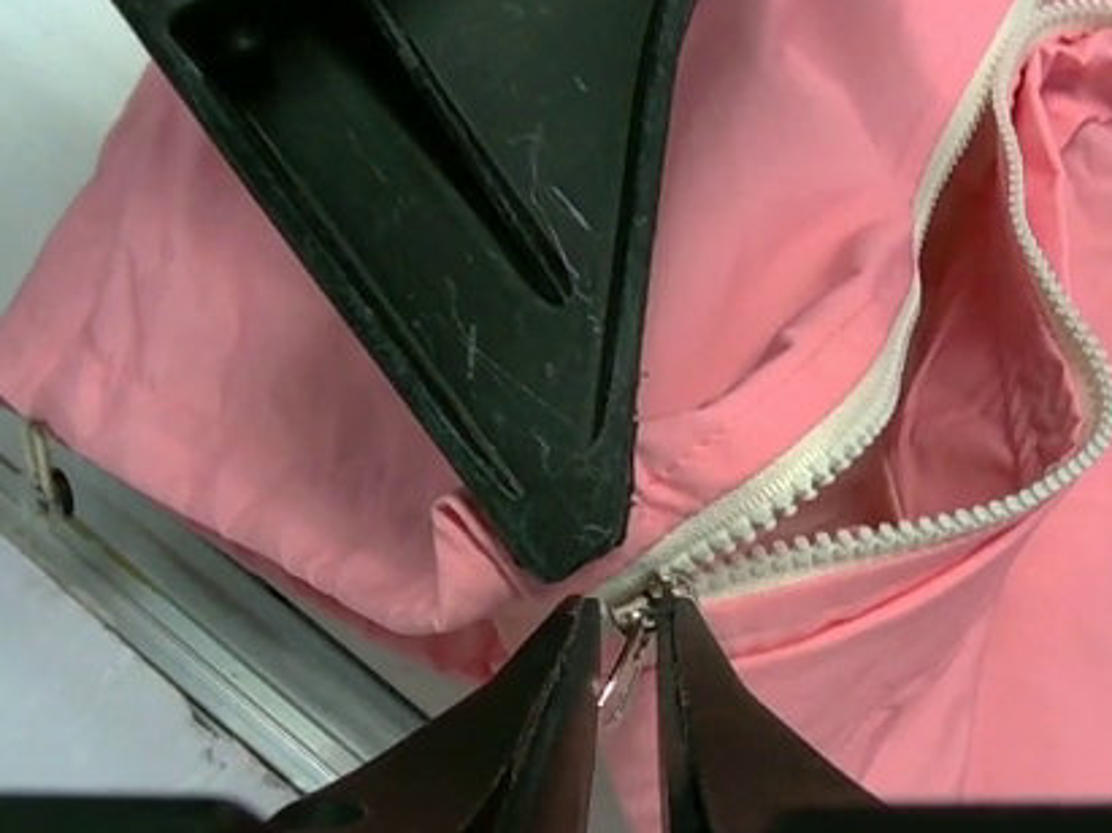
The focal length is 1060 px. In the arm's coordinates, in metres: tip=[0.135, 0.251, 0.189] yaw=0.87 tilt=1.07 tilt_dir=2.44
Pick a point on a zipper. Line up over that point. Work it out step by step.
Zipper: pixel (715, 558)
Where the gripper would land: (628, 627)
Offset right in the picture ≈ 0.013 m
Offset up in the picture ≈ 0.011 m
Picture right, in the arm's axes = (cos(yaw), sin(yaw)) = (cos(0.87), sin(0.87)) = (0.645, 0.764)
Picture up, in the arm's axes = (-sin(yaw), cos(yaw)) = (-0.764, 0.645)
Move = offset right * picture right + offset up * picture up = 0.013 * (0.645, 0.764) + 0.011 * (-0.764, 0.645) = (0.000, 0.017) m
Goal = tip + move = (0.135, 0.251) + (0.000, 0.017) = (0.135, 0.268) m
Length of the move = sqrt(0.000^2 + 0.017^2) = 0.017 m
Lined up already (within 0.02 m)? 0.017 < 0.02, so yes
